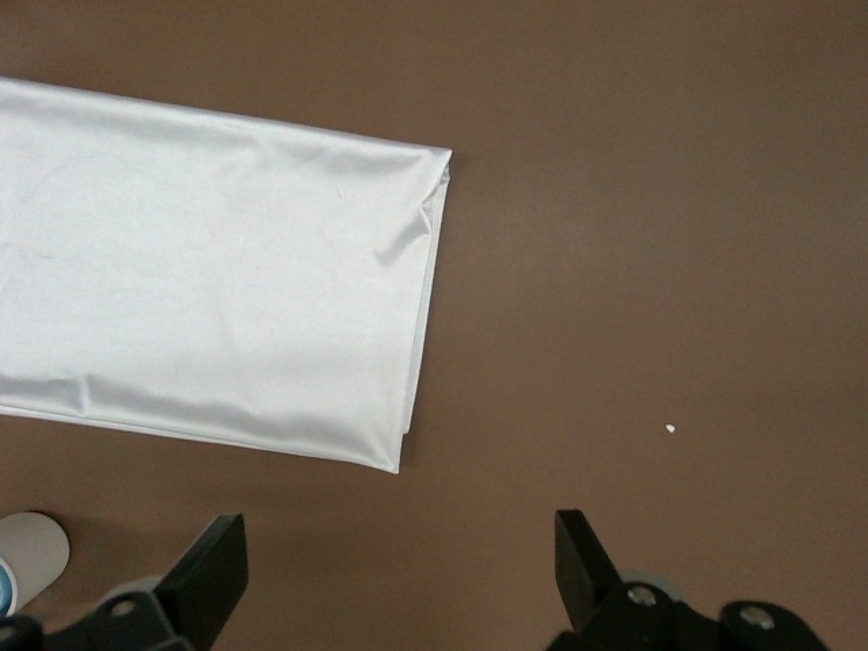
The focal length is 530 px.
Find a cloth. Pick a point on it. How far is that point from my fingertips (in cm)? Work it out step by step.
Where the fingertips would meet: at (402, 518), depth ≈ 16.4 cm
Cloth: at (214, 274), depth ≈ 56.3 cm
Ahead = object depth - fingertip depth = 56.3 - 16.4 = 39.9 cm
Right of the fingertips ≈ -22.8 cm
Down from the fingertips ≈ -11.7 cm
Straight-line distance = sqrt(ahead^2 + right^2 + down^2) = sqrt(39.9^2 + (-22.8)^2 + (-11.7)^2) = 47.4 cm
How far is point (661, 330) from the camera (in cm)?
57.8
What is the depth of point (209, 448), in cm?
57.8
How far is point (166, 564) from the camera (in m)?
0.587
